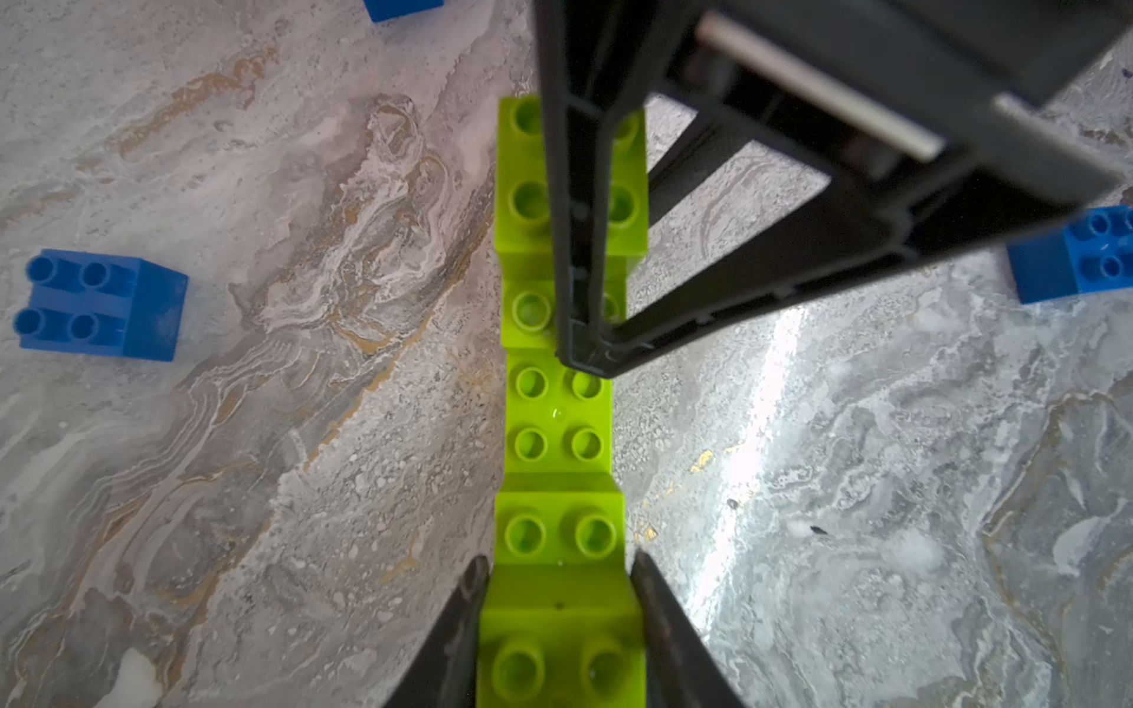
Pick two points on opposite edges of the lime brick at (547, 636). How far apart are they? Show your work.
Real size ~ 3.1 cm
Opposite edges: (480, 636), (642, 636)
Apparent size = 642 - 480 = 162 px
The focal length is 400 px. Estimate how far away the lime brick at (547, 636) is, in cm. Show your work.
Distance from the camera = focal length * real size / apparent size = 400 * 3.1 / 162 = 7.7 cm
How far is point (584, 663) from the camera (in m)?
0.071
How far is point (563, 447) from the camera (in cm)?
11.2
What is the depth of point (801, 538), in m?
0.156
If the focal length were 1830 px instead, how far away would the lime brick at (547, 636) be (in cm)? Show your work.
Distance from the camera = focal length * real size / apparent size = 1830 * 3.1 / 162 = 35.0 cm
